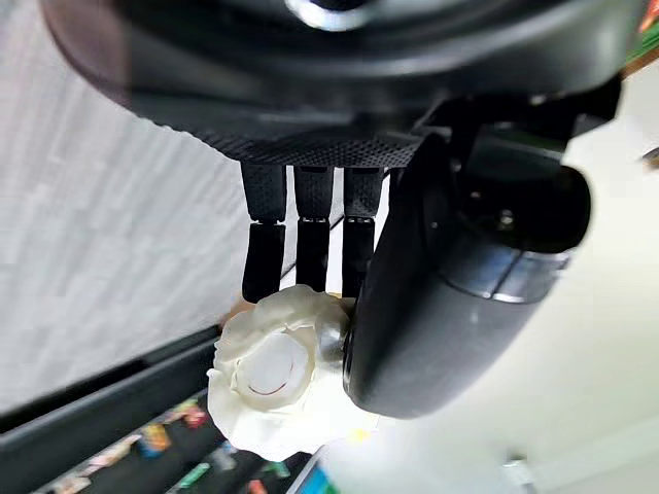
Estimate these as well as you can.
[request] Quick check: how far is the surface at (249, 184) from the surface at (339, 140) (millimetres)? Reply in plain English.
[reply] As the crow flies, the surface at (249, 184) to the surface at (339, 140) is 71 mm.
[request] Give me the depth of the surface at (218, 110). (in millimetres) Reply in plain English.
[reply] The camera sees the surface at (218, 110) at a depth of 52 mm.
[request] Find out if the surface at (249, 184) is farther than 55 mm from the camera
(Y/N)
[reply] Y
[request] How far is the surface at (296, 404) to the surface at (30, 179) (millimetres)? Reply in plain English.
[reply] The segment joining the surface at (296, 404) and the surface at (30, 179) has a length of 1171 mm.
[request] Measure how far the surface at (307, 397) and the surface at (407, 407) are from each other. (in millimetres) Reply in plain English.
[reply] The surface at (307, 397) and the surface at (407, 407) sit about 28 mm from each other.
